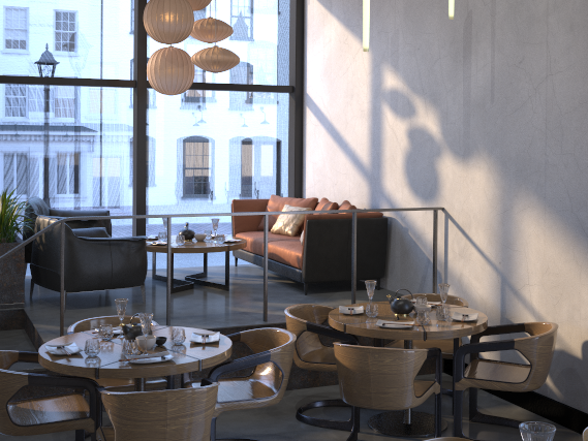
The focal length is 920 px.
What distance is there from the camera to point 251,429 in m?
6.34

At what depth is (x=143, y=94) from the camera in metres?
9.86

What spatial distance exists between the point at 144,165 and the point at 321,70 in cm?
219

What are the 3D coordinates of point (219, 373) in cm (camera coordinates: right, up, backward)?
(-42, -87, -537)

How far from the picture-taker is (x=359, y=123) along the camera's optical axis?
9205 millimetres

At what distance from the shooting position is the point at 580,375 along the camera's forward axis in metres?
6.18

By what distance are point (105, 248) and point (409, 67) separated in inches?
122

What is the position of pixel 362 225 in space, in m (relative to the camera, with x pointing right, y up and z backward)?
(0.63, -0.05, -8.47)

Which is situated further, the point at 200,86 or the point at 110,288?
the point at 200,86

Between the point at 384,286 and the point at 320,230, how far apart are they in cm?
95

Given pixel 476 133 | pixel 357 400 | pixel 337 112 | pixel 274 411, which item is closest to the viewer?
pixel 357 400

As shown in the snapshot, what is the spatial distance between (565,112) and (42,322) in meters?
4.20

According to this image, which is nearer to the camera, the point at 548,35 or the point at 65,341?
the point at 65,341

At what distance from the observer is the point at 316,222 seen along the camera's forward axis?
829 centimetres

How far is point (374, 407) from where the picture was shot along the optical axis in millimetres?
5473

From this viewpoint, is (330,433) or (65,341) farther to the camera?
(330,433)

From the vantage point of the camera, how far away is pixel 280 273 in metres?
8.91

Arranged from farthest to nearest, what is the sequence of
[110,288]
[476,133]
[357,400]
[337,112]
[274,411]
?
1. [337,112]
2. [110,288]
3. [476,133]
4. [274,411]
5. [357,400]

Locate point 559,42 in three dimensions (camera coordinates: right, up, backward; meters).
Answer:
(1.85, 1.23, -6.22)

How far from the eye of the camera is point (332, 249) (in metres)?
8.41

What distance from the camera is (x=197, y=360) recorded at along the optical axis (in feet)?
16.7

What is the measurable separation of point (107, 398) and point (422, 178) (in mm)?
4236

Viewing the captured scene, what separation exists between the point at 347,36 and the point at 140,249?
3209 mm
